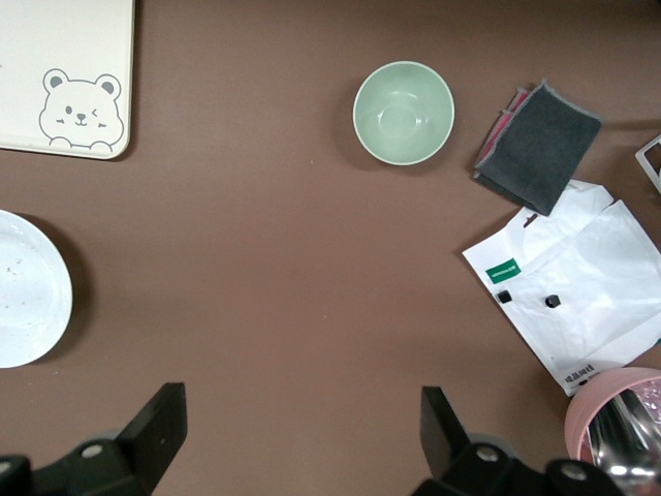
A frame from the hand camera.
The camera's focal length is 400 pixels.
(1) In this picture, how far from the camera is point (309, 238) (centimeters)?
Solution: 55.2 centimeters
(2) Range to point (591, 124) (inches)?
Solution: 20.0 inches
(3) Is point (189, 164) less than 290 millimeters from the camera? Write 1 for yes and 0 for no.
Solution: 0
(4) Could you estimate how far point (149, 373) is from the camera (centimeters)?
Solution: 58.7 centimeters
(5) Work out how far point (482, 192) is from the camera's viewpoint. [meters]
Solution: 0.537 meters
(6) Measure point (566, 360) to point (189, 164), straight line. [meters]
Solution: 0.591 meters
